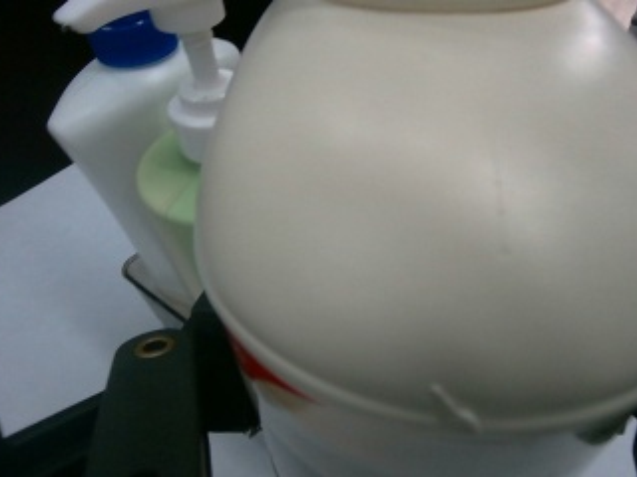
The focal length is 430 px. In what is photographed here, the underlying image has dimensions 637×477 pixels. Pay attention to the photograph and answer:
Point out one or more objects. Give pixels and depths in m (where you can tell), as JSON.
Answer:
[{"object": "cream bottle", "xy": [456, 229]}, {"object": "blue-capped bottle", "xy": [108, 120], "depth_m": 0.201}, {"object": "tray", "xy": [142, 273], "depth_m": 0.299}, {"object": "green bottle", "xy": [172, 187], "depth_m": 0.178}]

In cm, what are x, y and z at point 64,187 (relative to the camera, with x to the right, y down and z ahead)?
(-26.7, -5.4, 48.4)

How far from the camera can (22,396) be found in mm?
330

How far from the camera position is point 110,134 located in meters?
0.204

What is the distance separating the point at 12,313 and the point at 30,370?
0.211ft

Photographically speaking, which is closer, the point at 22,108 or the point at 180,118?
the point at 180,118

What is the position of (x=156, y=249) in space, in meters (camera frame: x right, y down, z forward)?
(-0.092, 0.006, 0.256)

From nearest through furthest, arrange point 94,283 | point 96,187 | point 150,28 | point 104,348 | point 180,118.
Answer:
point 180,118, point 150,28, point 96,187, point 104,348, point 94,283

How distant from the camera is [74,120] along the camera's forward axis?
0.201m

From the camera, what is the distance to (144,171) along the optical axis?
18.7 cm

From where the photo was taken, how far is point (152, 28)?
0.196 m

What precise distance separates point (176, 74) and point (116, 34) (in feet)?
0.092

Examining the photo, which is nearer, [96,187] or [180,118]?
[180,118]

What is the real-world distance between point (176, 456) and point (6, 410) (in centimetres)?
34.8

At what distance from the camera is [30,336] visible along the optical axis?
363mm

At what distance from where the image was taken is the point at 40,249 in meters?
0.427

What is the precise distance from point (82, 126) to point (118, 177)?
0.094 ft

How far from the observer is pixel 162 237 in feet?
0.605
